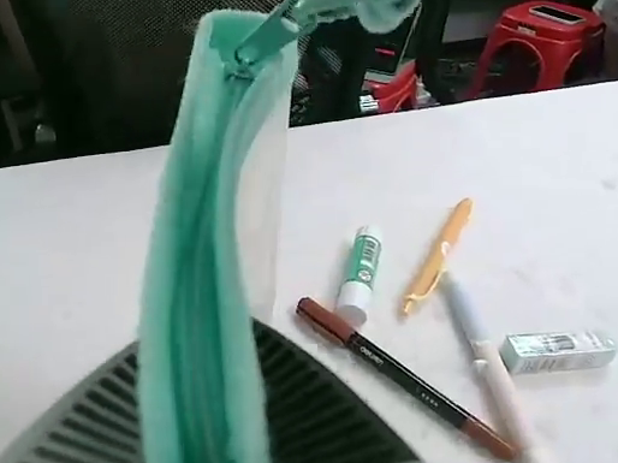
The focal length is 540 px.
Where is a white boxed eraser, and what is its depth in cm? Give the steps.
Location: (558, 351)
Endpoints: (555, 332), (559, 371)
Apparent size = sqrt((559 - 555)**2 + (371 - 332)**2) = 39 px
Real size ~ 2.1 cm
Depth = focal length * real size / apparent size = 540 * 2.1 / 39 = 29.1 cm
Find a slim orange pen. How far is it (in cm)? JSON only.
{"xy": [435, 255], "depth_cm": 37.9}
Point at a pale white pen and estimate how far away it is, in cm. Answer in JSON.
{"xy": [487, 367], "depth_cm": 30.7}
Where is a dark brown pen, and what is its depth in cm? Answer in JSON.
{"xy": [403, 375], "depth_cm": 30.2}
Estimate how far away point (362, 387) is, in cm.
30.5
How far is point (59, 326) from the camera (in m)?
0.342
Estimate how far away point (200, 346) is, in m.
0.097
